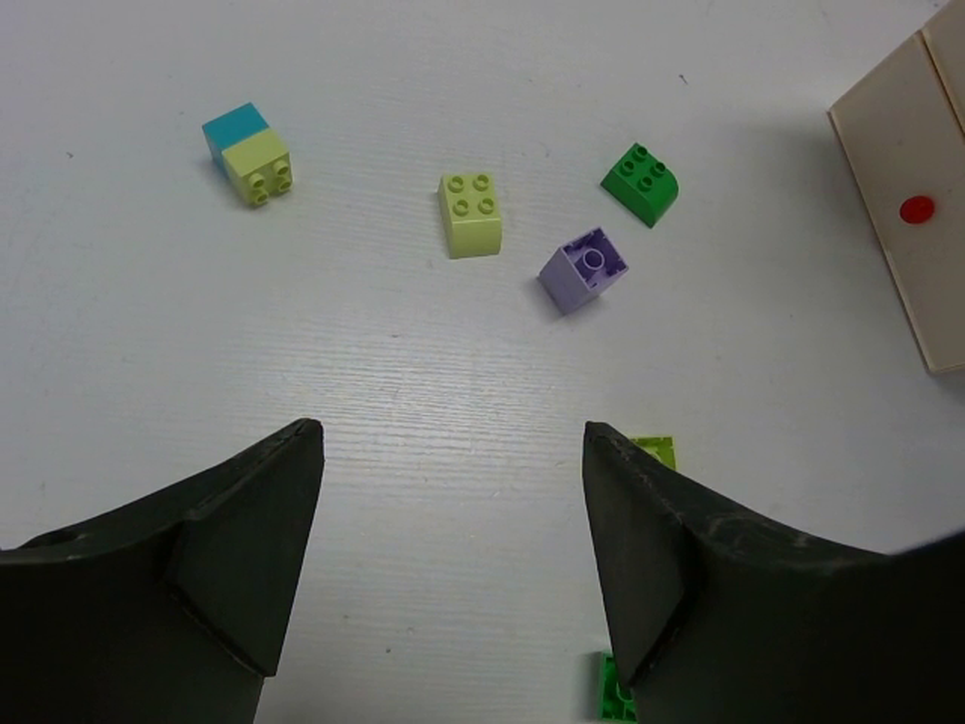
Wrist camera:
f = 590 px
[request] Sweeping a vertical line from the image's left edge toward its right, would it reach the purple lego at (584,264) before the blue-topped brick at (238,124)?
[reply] no
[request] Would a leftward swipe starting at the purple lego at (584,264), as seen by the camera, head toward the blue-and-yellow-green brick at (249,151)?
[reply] yes
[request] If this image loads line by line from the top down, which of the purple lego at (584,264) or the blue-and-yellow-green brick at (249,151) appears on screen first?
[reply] the blue-and-yellow-green brick
